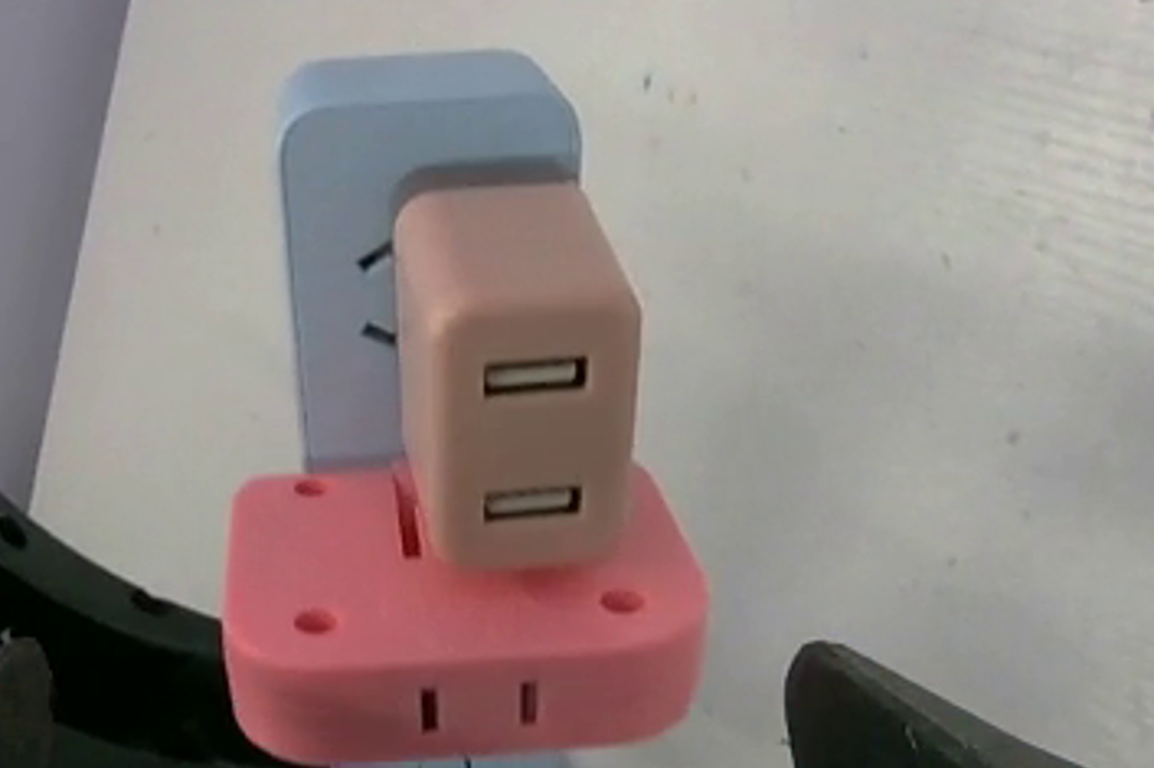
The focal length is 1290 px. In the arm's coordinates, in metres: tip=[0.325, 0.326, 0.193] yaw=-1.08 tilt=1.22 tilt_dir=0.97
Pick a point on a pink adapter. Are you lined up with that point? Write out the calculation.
Pink adapter: at (377, 648)
Where the gripper would land, going straight down: (1118, 668)
Offset right in the image ≈ -0.011 m
Offset up in the image ≈ 0.003 m
Image right, in the arm's axes = (cos(yaw), sin(yaw)) = (cos(-1.08), sin(-1.08)) = (0.471, -0.882)
Image up, in the arm's axes = (-sin(yaw), cos(yaw)) = (0.882, 0.471)
Move = offset right · image right + offset up · image up = -0.011 · (0.471, -0.882) + 0.003 · (0.882, 0.471) = (-0.003, 0.011) m
New position = tip + move = (0.325, 0.326) + (-0.003, 0.011) = (0.322, 0.337) m
Distance to move = √((-0.003)² + 0.011²) = 0.011 m
Lined up (within 0.02 m)? 0.011 < 0.02, so yes
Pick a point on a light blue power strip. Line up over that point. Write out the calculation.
Light blue power strip: at (377, 132)
Where the gripper would land, going straight down: (1118, 668)
Offset right in the image ≈ -0.013 m
Offset up in the image ≈ 0.071 m
Image right, in the arm's axes = (cos(yaw), sin(yaw)) = (cos(-1.08), sin(-1.08)) = (0.471, -0.882)
Image up, in the arm's axes = (-sin(yaw), cos(yaw)) = (0.882, 0.471)
Move = offset right · image right + offset up · image up = -0.013 · (0.471, -0.882) + 0.071 · (0.882, 0.471) = (0.056, 0.045) m
New position = tip + move = (0.325, 0.326) + (0.056, 0.045) = (0.381, 0.371) m
Distance to move = √(0.056² + 0.045²) = 0.072 m
Already lined up (within 0.02 m)? 0.072 ≥ 0.02, so no
